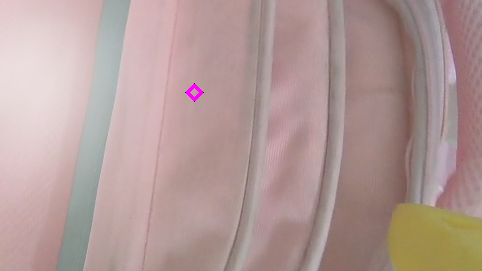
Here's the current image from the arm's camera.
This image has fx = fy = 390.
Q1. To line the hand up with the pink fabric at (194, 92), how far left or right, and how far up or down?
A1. Right 0.1 centimeters / up 0.9 centimeters

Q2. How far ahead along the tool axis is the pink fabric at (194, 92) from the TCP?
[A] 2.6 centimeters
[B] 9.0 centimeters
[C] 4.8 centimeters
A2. [C]

